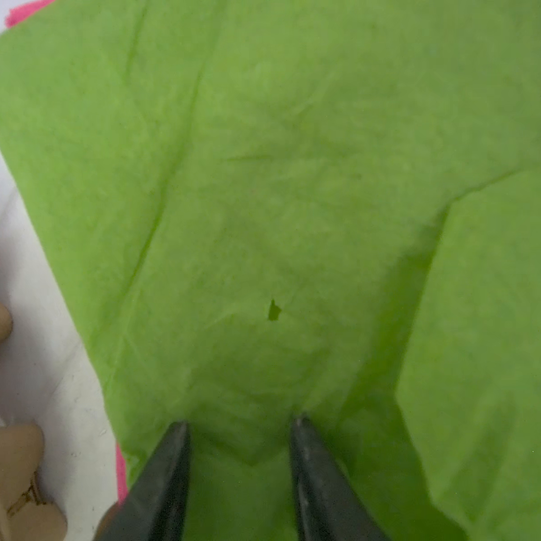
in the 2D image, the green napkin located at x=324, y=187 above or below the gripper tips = above
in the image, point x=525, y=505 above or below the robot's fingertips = below
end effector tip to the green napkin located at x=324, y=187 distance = 7.4cm
